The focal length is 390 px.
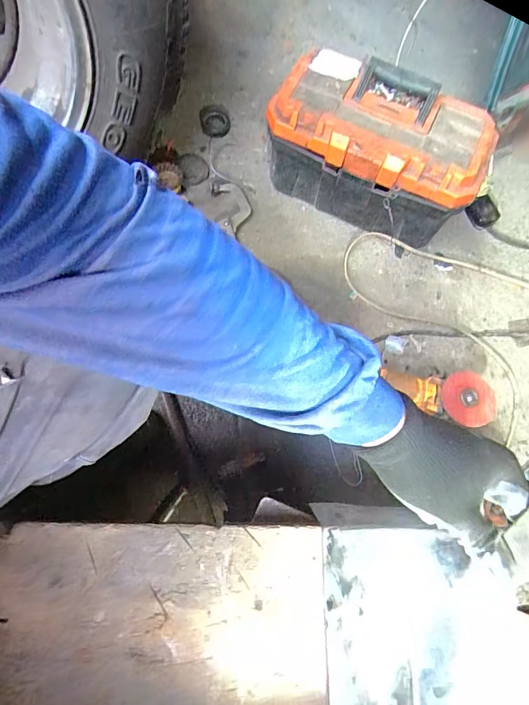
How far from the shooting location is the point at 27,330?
8.88 inches

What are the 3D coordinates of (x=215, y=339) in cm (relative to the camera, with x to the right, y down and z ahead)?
(-2.9, -0.8, 23.2)

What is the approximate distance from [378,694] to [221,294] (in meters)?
0.35

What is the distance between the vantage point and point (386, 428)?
277mm

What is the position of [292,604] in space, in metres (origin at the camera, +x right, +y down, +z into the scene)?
(0.025, 0.224, 0.345)

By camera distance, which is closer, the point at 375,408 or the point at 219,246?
the point at 219,246

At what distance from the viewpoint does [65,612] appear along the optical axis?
0.34 metres

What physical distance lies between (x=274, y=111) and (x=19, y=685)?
32.80 inches

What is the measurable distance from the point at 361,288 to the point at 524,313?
0.33 metres

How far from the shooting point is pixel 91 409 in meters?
0.30

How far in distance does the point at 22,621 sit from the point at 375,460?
32.9 cm

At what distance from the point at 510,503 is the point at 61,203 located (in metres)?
0.35

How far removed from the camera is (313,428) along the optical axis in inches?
10.92

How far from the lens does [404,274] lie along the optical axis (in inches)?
31.73

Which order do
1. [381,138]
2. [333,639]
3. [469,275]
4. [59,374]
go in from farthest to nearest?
1. [469,275]
2. [381,138]
3. [333,639]
4. [59,374]

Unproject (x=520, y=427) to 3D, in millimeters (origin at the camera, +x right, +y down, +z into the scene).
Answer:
(465, 136, 706)

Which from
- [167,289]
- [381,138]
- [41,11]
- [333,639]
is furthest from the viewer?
[381,138]

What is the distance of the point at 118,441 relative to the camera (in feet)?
1.11

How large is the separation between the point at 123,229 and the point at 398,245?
733mm

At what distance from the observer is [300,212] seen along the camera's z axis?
0.83 meters

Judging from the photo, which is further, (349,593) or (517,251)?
(517,251)

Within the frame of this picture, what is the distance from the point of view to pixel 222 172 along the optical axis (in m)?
0.87
